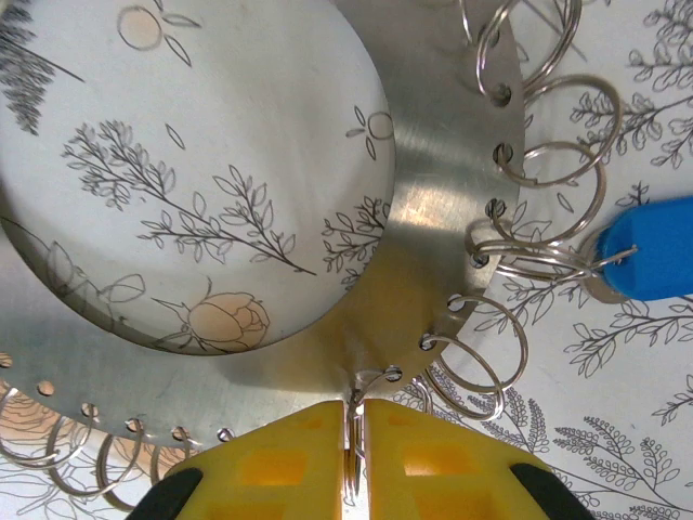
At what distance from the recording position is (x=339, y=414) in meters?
0.08

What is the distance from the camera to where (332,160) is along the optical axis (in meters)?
0.09

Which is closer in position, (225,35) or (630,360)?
(225,35)

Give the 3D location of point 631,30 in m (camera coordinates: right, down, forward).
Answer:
(0.057, -0.046, 0.084)

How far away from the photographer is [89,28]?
3.29 inches

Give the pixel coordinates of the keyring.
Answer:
[524, 250]

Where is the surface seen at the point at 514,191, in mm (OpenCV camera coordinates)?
(35, -15, 90)

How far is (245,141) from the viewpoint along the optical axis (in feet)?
0.29

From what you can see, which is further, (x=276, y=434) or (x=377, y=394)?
(x=377, y=394)

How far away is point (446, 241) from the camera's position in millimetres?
93

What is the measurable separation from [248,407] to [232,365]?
0.47 inches

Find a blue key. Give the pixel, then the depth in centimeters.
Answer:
[651,256], 9.3 centimeters

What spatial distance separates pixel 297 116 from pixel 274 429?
62mm

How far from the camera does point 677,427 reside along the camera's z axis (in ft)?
0.36

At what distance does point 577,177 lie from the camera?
9.2 centimetres

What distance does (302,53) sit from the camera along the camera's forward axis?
85mm

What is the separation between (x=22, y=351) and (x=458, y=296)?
10.4 centimetres

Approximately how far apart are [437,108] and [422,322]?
47 mm
